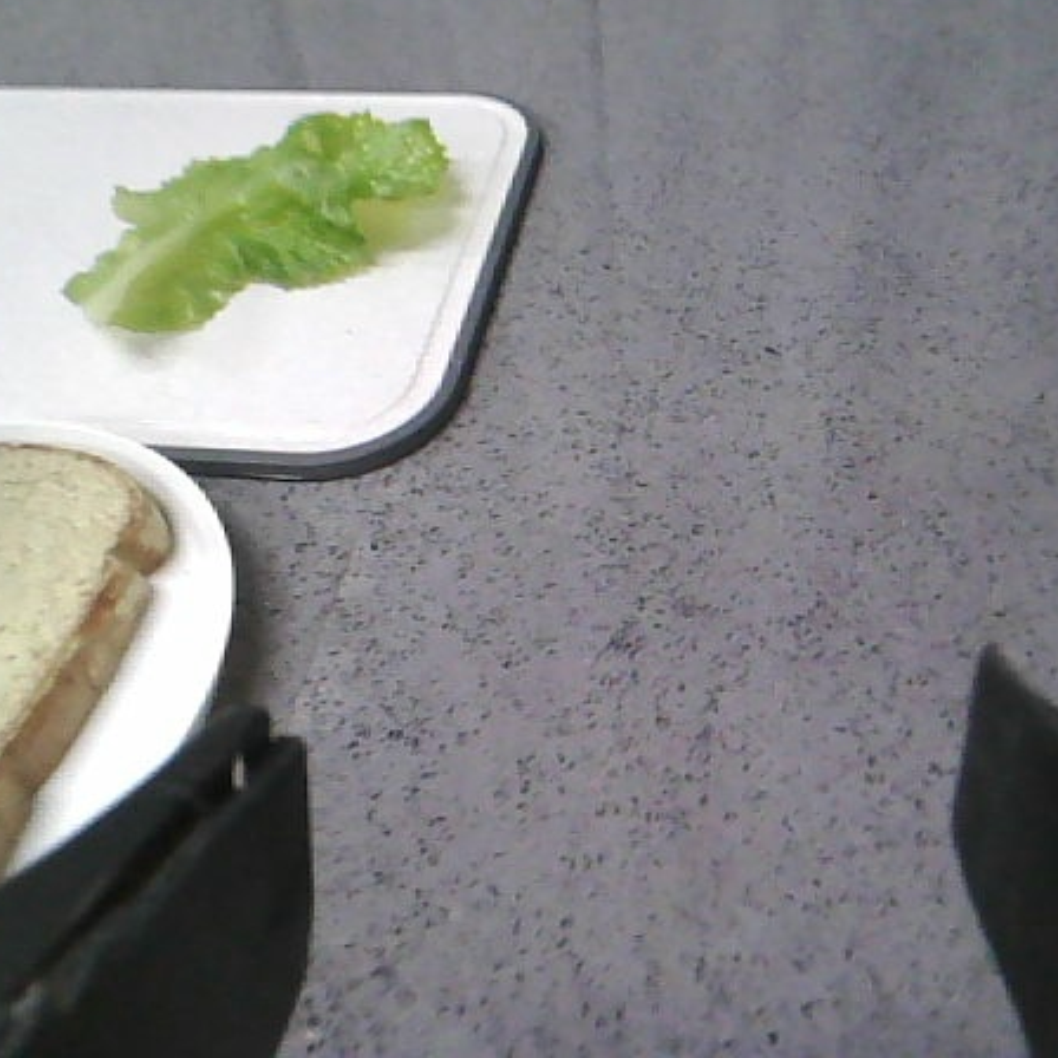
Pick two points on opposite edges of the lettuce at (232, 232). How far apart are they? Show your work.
True size ≈ 14.8 cm
Edges: (67, 297), (443, 151)
Apparent size = √((443 - 67)² + (297 - 151)²) = 403 px
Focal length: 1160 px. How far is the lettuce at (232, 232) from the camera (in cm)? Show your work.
Distance from the camera = focal length · true size / apparent size = 1160 · 14.8 / 403 = 42.6 cm
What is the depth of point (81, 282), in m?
0.407
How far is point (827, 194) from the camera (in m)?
0.471
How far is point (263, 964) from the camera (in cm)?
10.5
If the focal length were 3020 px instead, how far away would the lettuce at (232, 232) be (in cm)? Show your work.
Distance from the camera = focal length · true size / apparent size = 3020 · 14.8 / 403 = 110.9 cm
